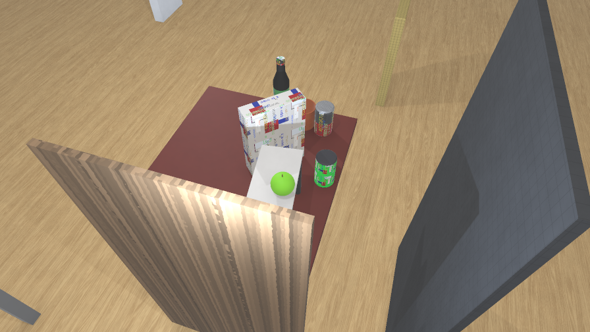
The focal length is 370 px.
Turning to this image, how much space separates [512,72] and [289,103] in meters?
0.567

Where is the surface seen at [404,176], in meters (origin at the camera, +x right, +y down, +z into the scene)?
(0.698, 0.069, 2.362)

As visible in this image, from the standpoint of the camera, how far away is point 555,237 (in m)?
0.509

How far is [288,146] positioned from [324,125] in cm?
17.6

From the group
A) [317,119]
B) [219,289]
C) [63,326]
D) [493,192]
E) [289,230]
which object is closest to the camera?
[289,230]

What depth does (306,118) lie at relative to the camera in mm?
1331

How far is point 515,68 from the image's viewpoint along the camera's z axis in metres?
0.854

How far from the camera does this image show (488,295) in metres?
0.681

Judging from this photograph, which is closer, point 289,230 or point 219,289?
point 289,230

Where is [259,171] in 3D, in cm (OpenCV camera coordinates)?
(-9.7, 1.5, 102.1)

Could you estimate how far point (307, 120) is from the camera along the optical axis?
1342 millimetres

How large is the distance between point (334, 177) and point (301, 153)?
190mm

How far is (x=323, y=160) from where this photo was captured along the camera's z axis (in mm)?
1130

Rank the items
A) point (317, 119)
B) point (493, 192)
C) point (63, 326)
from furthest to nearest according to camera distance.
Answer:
point (63, 326) > point (317, 119) > point (493, 192)

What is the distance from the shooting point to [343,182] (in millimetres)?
2332

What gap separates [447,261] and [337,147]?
528 millimetres

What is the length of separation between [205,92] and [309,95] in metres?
1.441

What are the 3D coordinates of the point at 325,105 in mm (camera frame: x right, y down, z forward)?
(106, -209, 1287)

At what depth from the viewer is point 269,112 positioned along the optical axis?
106.6cm

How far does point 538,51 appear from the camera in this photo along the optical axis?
74.1 centimetres

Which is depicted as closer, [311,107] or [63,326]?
[311,107]

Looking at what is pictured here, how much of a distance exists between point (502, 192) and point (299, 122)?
1.998ft
